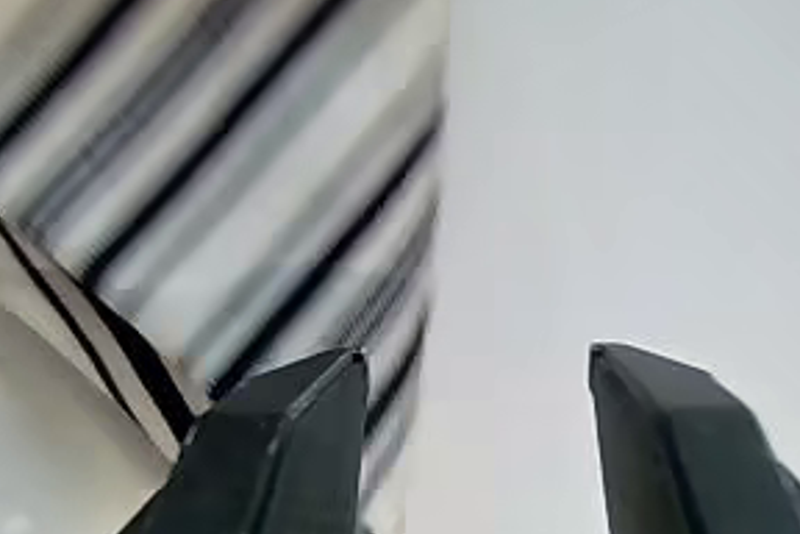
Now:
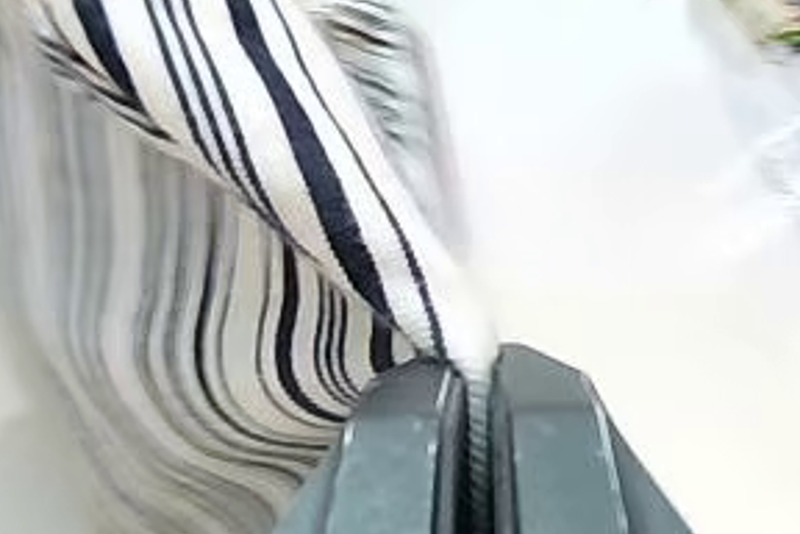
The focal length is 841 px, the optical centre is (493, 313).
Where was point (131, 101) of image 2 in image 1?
moved
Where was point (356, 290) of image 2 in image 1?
moved
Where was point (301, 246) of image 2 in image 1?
moved
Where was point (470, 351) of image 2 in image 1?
moved
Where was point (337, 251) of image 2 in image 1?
moved
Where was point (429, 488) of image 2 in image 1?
on the gripper
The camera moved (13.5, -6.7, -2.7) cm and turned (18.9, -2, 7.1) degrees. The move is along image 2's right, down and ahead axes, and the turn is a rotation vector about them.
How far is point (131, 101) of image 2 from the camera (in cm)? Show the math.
Match in image 1: it moved, so can't triangulate
Depth ~ 10.1 cm
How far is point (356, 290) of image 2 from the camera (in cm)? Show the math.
Match in image 1: it moved, so can't triangulate
Depth ~ 9.6 cm
